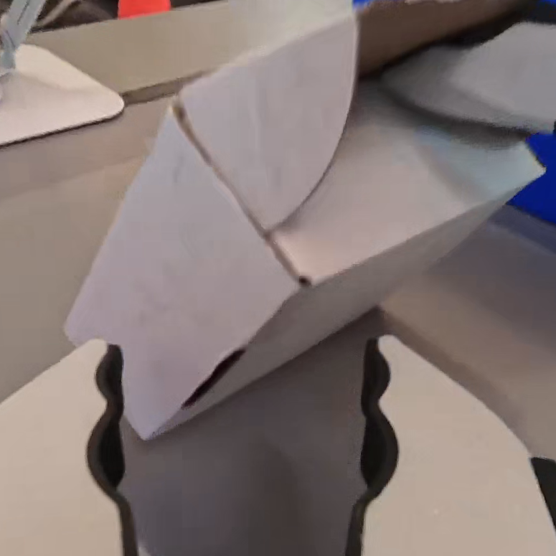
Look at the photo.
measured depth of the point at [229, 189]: 13.4 cm
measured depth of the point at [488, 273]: 34.4 cm
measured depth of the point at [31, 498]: 7.6 cm
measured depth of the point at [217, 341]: 15.2 cm
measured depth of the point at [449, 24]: 16.4 cm
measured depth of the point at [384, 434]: 9.4 cm
